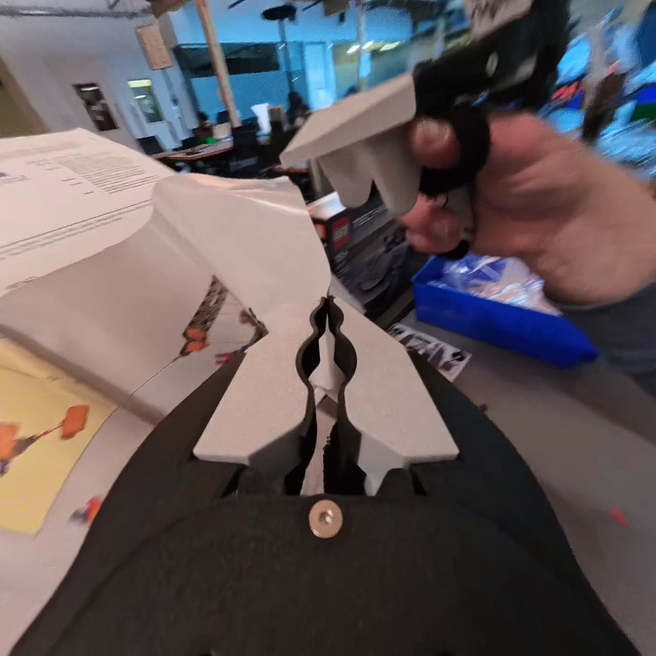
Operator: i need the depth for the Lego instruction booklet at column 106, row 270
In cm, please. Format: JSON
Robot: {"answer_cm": 20.4}
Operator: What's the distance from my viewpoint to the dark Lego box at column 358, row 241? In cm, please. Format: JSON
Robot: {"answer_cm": 44.7}
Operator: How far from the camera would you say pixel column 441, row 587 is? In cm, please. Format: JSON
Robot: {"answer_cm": 4.1}
